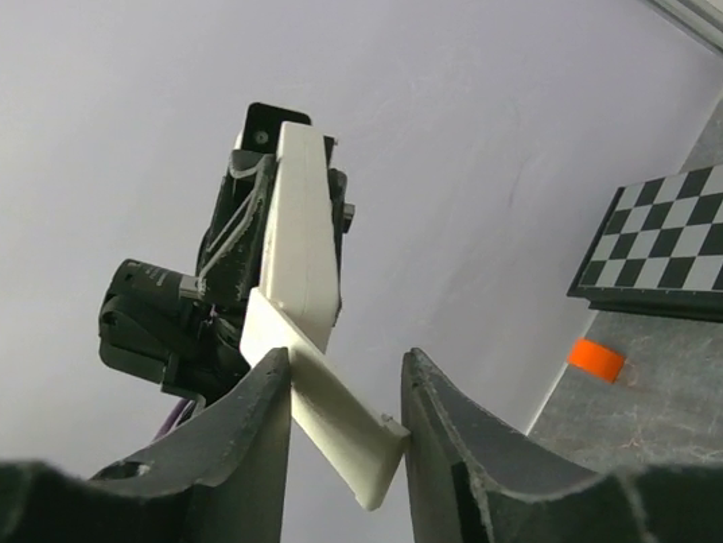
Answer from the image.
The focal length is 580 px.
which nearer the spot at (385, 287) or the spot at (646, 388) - The spot at (646, 388).
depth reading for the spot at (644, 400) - 577 mm.
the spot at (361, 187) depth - 747 mm.
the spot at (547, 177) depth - 778 mm.
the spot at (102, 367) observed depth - 731 mm.
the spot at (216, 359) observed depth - 370 mm.
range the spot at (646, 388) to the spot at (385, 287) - 329 mm.
